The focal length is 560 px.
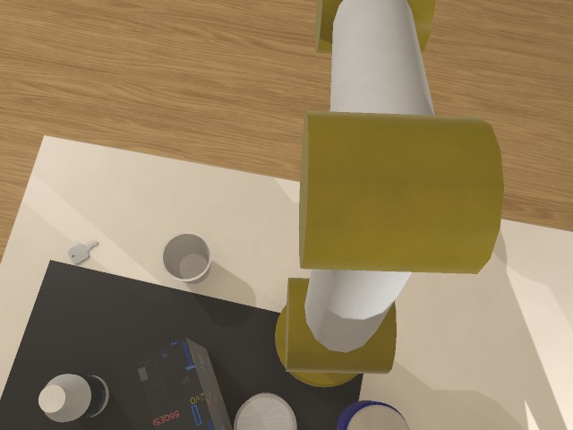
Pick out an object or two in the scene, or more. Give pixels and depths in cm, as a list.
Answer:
- cup (187, 257): 81.4 cm
- key (81, 253): 81.2 cm
- bottle (73, 397): 65.1 cm

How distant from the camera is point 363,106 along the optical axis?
37.9cm

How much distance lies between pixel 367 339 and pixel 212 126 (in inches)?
54.95

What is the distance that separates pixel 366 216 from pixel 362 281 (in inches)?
3.83

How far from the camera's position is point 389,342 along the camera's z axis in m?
0.571

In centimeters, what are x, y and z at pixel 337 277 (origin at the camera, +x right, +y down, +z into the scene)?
(3.8, 4.6, 41.5)

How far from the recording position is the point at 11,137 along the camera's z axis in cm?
182.0

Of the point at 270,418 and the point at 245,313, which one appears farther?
the point at 245,313

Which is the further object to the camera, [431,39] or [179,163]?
[431,39]

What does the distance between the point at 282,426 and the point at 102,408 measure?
0.848ft

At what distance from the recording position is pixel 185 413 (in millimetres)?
561

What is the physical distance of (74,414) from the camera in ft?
2.160

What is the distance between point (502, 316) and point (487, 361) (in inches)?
2.72

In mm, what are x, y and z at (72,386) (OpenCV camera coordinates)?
(-252, 202, 658)

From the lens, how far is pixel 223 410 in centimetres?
71.1

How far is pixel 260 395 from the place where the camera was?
26.07 inches

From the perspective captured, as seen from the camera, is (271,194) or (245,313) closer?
(245,313)

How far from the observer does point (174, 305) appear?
79.6 cm
